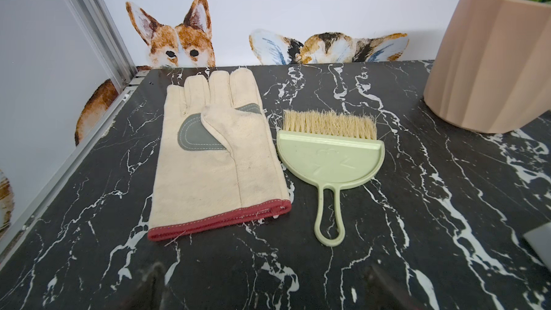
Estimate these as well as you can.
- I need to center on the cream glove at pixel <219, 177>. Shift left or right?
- Left.
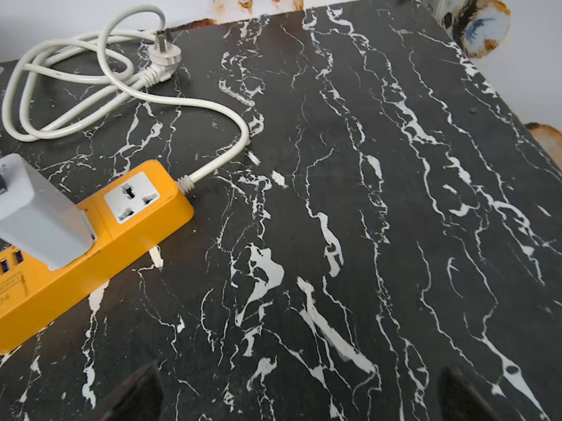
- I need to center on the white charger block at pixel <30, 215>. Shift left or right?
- Left.
